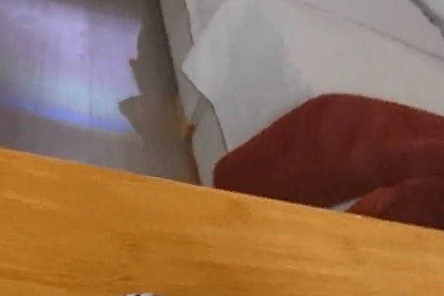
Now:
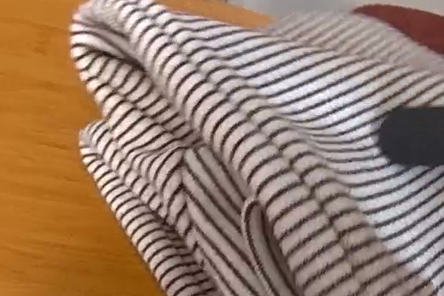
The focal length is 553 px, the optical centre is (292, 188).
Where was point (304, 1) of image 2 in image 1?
[259, 78]
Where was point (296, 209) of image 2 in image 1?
out of view
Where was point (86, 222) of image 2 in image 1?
out of view
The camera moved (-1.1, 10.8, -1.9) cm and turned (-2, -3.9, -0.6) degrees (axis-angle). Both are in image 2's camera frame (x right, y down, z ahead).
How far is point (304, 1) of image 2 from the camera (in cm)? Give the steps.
Same point in image 1: (259, 78)
Lens distortion: too large to triangulate
Depth by eye ≈ 90.4 cm
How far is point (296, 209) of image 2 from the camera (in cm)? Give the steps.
Same point in image 1: out of view, so can't triangulate
Depth by eye ≈ 11.6 cm
